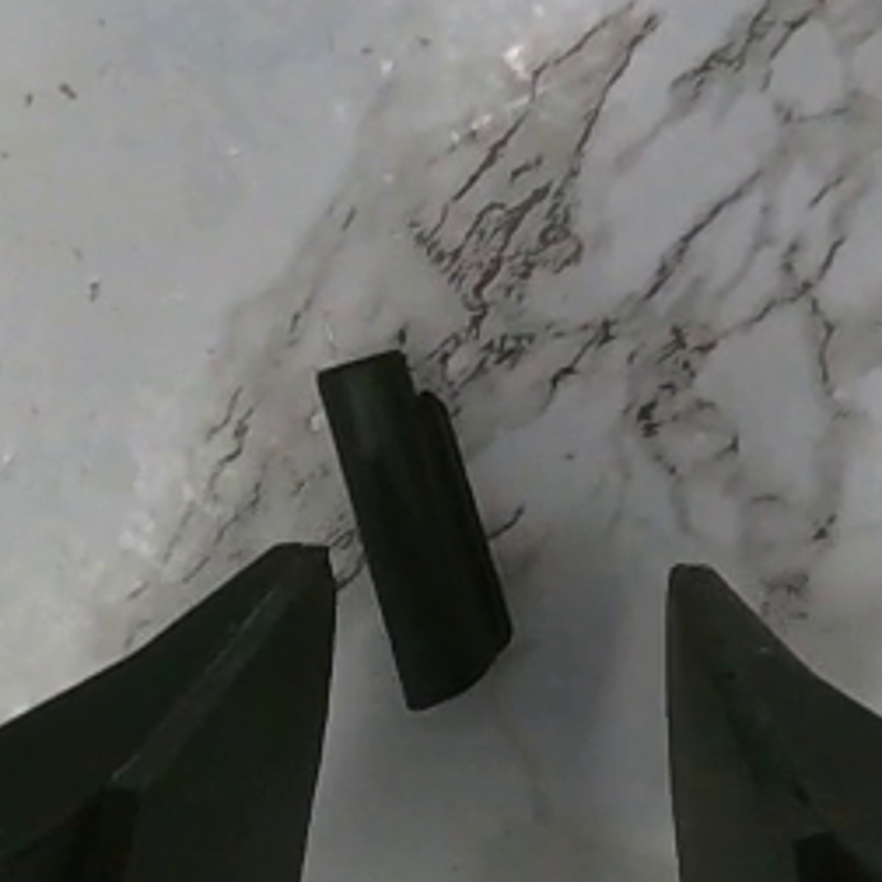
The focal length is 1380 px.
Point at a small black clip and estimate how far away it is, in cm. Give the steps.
Position in the image: (418, 523)
Opposite edges: (374, 359), (465, 686)
Size in the image = sqrt((465 - 374)^2 + (686 - 359)^2) = 339 px
True size: about 4.0 cm
Depth = focal length * true size / size in the image = 1380 * 4.0 / 339 = 16.3 cm
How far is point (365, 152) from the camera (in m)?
0.166
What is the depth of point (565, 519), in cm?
17.1
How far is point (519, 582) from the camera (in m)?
0.172
